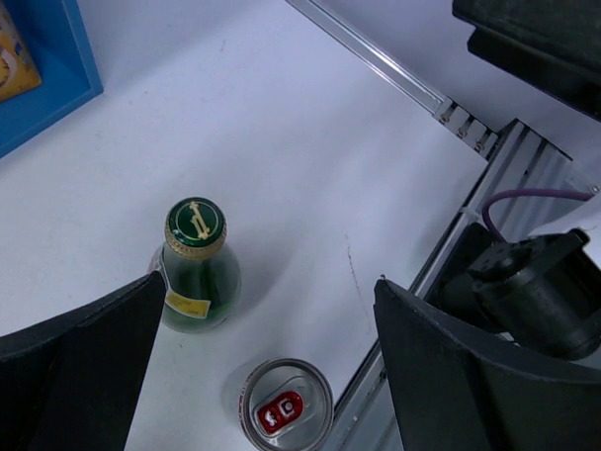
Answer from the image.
The blue-silver can at [287, 407] — depth in inches? Number only.
Answer: 8.1
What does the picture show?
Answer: Dark gripper fingers reach over a white surface holding a capped green bottle and a drink can, with part of a blue container at the upper left and machinery at the right.
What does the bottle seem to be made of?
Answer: Green glass
Estimate how far the blue-silver can at [287, 407] sits to the left or right of the gripper tips. (Unit: inches)
Answer: 0.3 to the right
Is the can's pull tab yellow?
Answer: No, it's red.
